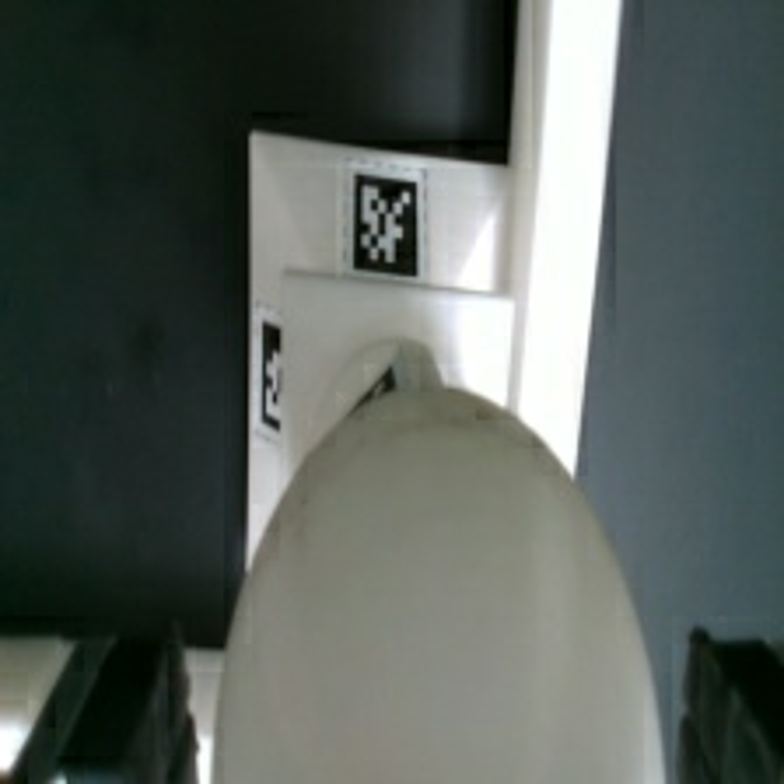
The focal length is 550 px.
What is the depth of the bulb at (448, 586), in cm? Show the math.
Real size ≈ 4.8 cm
Edge pixels: (246, 586), (624, 586)
Size in pixels = 624 - 246 = 378 px
Distance from the camera = focal length × real size / size in pixels = 550 × 4.8 / 378 = 7.0 cm
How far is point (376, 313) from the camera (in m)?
0.126
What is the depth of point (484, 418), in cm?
7.3
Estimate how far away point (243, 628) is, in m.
0.069
